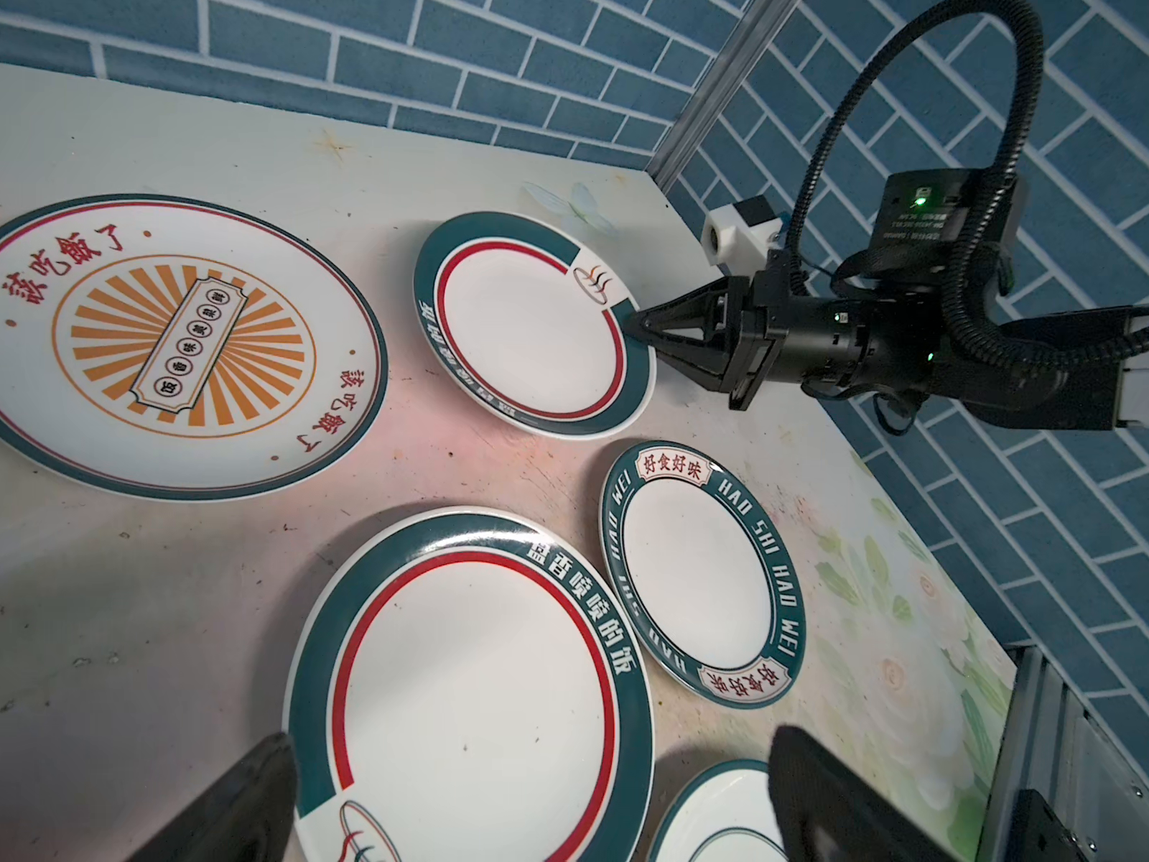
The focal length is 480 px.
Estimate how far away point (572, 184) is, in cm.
55.5
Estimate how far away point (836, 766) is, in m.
0.08
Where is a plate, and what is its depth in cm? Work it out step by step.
Pixel: (472, 694)
Edges: (288, 684), (647, 684)
Size in pixels = 647 - 288 = 359 px
True size ≈ 18.4 cm
Depth = focal length × true size / size in pixels = 480 × 18.4 / 359 = 24.6 cm
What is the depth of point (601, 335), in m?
0.41
